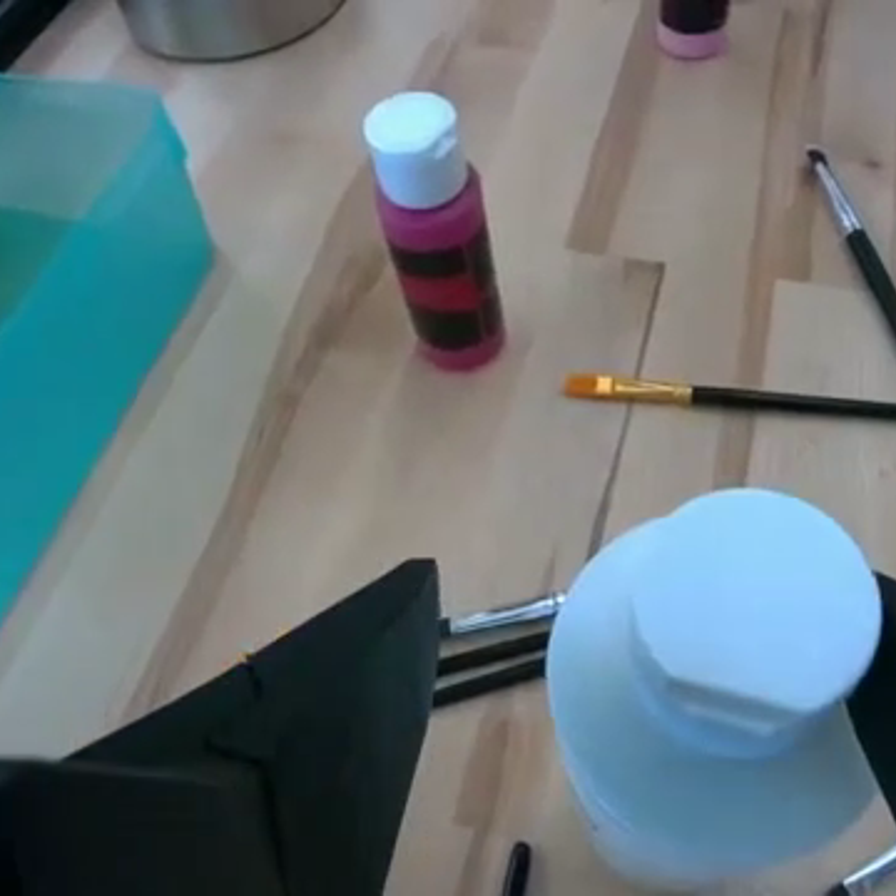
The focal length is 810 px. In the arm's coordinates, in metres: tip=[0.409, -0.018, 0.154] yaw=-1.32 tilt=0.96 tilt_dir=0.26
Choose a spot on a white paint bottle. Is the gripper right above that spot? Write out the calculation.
White paint bottle: at (725, 653)
Going straight down, the gripper lands at: (636, 596)
Error right in the picture ≈ 0.009 m
Error up in the picture ≈ -0.015 m
Picture right, in the arm's axes = (cos(yaw), sin(yaw)) = (cos(-1.32), sin(-1.32)) = (0.248, -0.969)
Picture up, in the arm's axes = (-sin(yaw), cos(yaw)) = (0.969, 0.248)
Move = error right × picture right + error up × picture up = 0.009 × (0.248, -0.969) + (-0.015) × (0.969, 0.248) = (-0.012, -0.012) m
Target = tip + move = (0.409, -0.018) + (-0.012, -0.012) = (0.397, -0.030) m
Distance to move = √((-0.012)² + (-0.012)²) = 0.017 m
Lined up (within 0.02 m)? 0.017 < 0.02, so yes
